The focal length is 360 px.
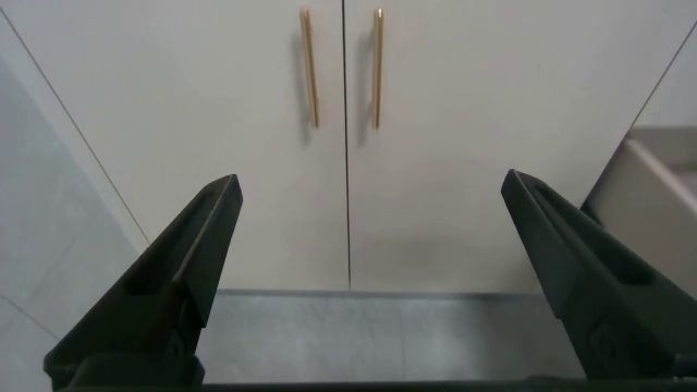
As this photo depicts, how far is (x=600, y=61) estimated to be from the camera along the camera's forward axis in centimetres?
41.6

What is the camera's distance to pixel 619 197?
540 millimetres

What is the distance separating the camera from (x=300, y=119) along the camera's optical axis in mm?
482

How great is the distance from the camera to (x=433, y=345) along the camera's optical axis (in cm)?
80.6

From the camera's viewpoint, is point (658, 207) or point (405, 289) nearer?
point (658, 207)

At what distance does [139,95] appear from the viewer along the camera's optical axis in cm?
46.3

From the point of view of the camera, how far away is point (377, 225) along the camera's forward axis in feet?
2.081

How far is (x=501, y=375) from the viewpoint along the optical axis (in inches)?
29.57

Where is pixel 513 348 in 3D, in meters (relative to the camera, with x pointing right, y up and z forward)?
(0.386, -0.344, 0.795)

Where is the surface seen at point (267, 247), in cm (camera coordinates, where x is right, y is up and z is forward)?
(-15.1, -9.4, 68.5)

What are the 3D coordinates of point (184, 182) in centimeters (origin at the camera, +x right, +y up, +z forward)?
(-26.1, 2.7, 57.1)

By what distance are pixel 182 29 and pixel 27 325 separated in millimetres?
464

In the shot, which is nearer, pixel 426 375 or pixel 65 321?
pixel 65 321

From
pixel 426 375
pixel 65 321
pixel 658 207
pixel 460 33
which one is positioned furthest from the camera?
pixel 426 375

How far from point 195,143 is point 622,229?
2.169 feet

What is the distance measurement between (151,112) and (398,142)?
345 mm

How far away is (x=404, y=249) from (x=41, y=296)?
58.7 centimetres

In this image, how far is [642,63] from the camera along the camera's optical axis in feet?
1.365

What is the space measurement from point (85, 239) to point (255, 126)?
0.363 m

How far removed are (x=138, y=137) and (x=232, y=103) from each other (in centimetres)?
16.2

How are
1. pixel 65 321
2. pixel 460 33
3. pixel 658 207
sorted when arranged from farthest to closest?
1. pixel 65 321
2. pixel 658 207
3. pixel 460 33

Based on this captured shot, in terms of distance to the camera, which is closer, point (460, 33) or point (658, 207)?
point (460, 33)

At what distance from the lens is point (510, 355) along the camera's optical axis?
2.577 feet
